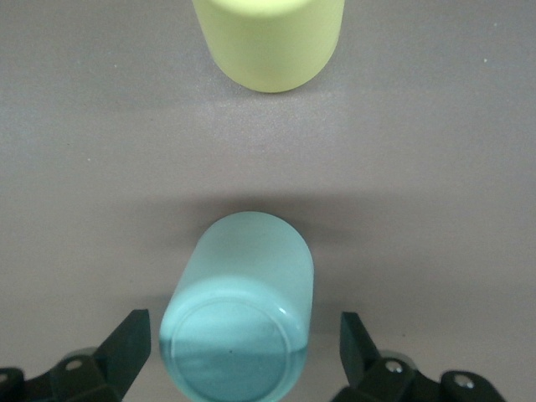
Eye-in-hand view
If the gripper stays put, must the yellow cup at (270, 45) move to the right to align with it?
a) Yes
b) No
b)

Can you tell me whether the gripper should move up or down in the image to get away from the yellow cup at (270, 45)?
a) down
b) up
a)

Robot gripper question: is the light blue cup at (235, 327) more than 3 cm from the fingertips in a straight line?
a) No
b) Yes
b)

